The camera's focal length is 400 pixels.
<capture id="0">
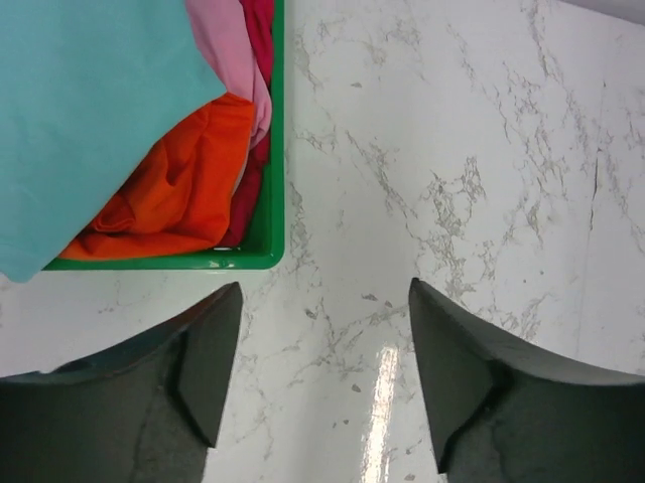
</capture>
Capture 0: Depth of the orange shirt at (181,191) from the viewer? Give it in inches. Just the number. 12.2
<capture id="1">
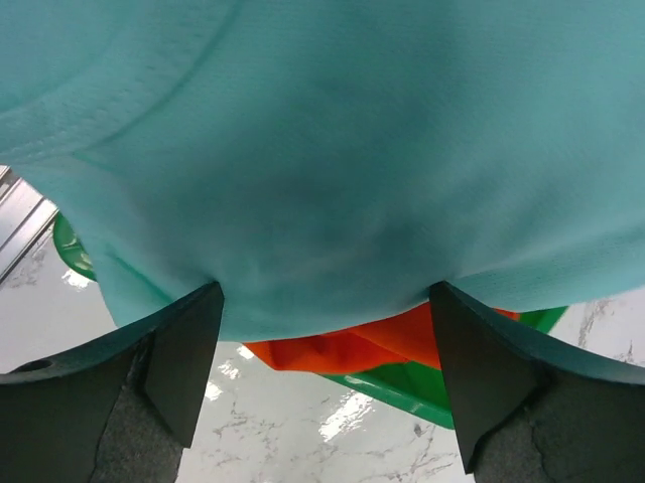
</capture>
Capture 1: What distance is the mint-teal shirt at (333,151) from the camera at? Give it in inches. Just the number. 4.8
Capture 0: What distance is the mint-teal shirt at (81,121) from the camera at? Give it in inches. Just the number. 10.3
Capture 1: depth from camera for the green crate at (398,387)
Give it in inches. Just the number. 8.7
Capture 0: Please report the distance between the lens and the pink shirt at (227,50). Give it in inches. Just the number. 13.0
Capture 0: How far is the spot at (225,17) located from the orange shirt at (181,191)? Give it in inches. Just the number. 6.1
